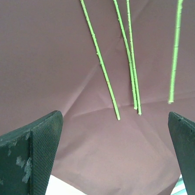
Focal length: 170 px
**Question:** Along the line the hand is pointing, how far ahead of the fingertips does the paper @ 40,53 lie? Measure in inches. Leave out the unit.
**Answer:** 6.3

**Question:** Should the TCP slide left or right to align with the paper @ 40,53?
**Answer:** left

